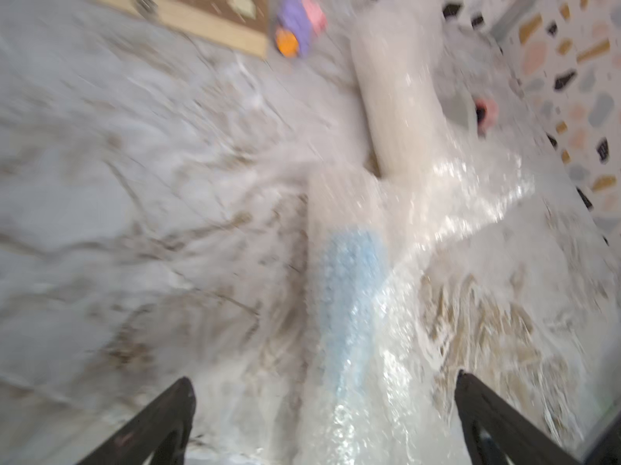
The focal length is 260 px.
(1) Is point (56,375) more distant from the camera than 300 millimeters? Reply YES or NO.
Solution: NO
(2) Give me the range from the camera to point (422,332). Give it in mm.
Solution: 256
(3) State how much farther from the camera point (550,349) is than point (444,326). Give it in mm.
Solution: 45
(4) Report the depth value at point (560,358). Give it in mm.
Solution: 314
